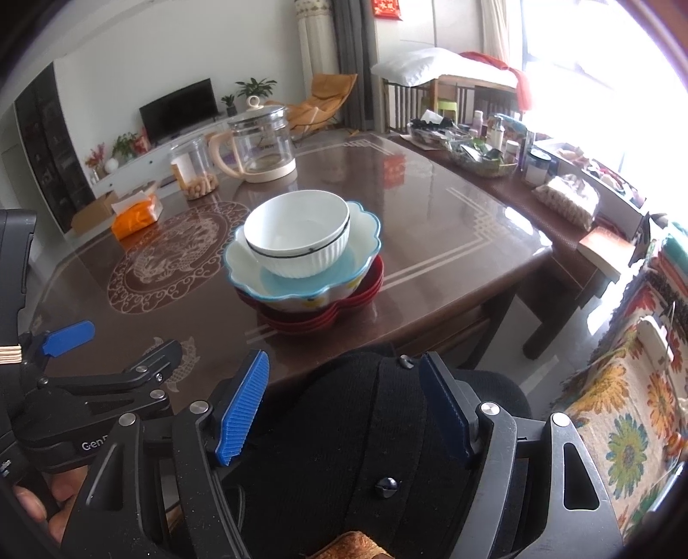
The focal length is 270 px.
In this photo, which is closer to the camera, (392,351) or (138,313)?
(392,351)

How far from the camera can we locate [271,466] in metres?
0.17

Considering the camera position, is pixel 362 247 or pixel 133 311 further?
pixel 133 311

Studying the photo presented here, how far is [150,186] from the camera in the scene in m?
2.10

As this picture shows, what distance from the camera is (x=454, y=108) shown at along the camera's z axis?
5.721ft

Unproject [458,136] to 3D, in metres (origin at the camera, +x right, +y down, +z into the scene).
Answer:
(0.438, -0.549, 0.802)

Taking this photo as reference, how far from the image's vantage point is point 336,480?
154 millimetres

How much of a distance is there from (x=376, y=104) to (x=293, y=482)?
2.83 metres

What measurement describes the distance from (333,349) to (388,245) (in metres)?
0.19

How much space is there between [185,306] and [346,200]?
352 mm

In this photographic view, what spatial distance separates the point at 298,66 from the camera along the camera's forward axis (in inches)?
86.54

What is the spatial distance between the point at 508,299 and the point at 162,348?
577mm

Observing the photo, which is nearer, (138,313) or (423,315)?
(423,315)

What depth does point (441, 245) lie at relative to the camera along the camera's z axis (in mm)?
390

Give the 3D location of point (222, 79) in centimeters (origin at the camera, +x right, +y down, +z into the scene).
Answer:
(-126.7, -220.8, 200.0)

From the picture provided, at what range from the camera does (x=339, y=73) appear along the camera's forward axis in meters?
2.15

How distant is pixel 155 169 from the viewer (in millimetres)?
2194

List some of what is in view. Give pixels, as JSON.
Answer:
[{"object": "floral sofa", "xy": [636, 413]}]
